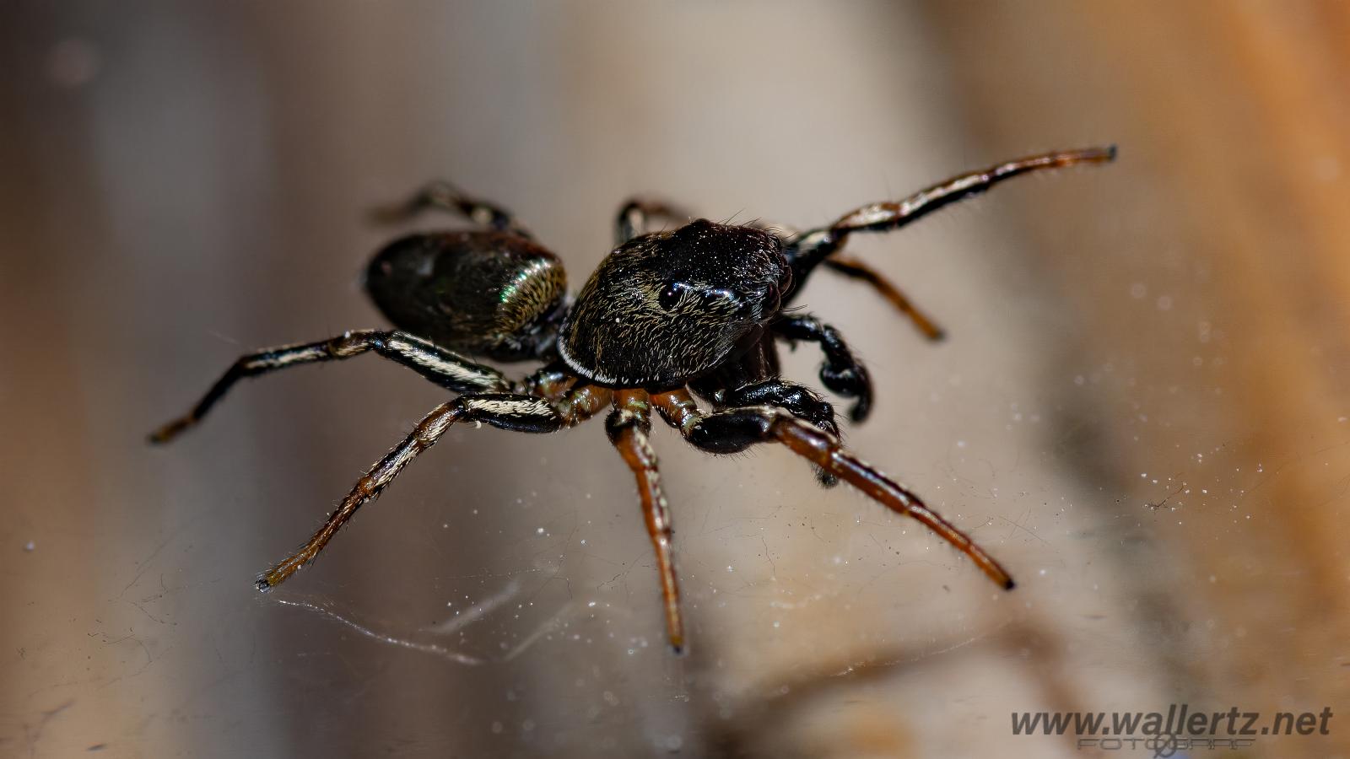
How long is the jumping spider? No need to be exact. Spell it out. Eleven millimetres.
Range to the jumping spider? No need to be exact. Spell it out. Seventeen millimetres.
